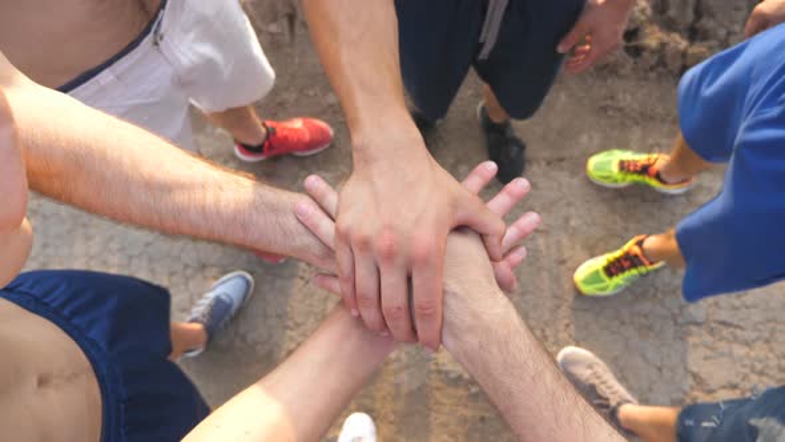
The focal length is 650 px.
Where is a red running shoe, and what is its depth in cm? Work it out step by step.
Position in the image: (288, 140)
Opposite edges: (234, 152), (331, 129)
Size in the image = sqrt((331 - 234)^2 + (152 - 129)^2) = 100 px
Physical size: about 25.5 cm
Distance from the camera = focal length * physical size / size in the image = 650 * 25.5 / 100 = 165.8 cm
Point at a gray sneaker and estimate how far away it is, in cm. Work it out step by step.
Position in the image: (221, 304)
Opposite edges: (184, 354), (246, 273)
Size in the image = sqrt((246 - 184)^2 + (354 - 273)^2) = 102 px
Physical size: about 24.2 cm
Distance from the camera = focal length * physical size / size in the image = 650 * 24.2 / 102 = 154.2 cm
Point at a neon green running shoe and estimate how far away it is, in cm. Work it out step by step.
Position in the image: (631, 171)
Opposite edges: (586, 163), (693, 184)
Size in the image = sqrt((693 - 586)^2 + (184 - 163)^2) = 109 px
Physical size: about 27.3 cm
Distance from the camera = focal length * physical size / size in the image = 650 * 27.3 / 109 = 162.8 cm
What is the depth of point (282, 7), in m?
1.77
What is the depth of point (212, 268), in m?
1.65
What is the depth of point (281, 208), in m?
1.05
